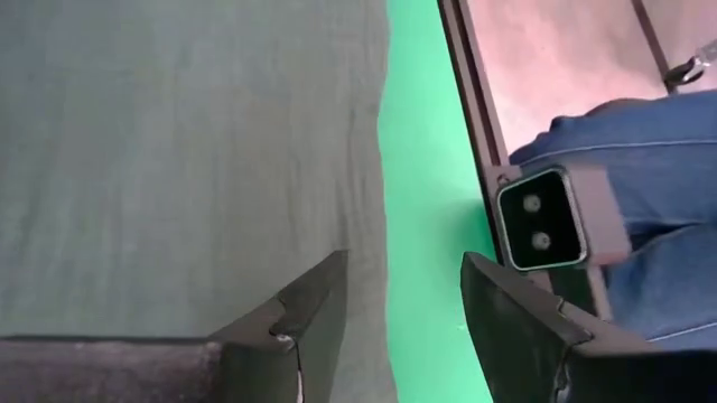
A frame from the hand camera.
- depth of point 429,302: 0.2 m.
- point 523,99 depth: 1.3 m.
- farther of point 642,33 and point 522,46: Point 642,33.
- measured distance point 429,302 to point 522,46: 1.5 m.
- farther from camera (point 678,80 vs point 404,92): Point 678,80.
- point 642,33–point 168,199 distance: 2.2 m.
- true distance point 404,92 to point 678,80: 2.0 m.
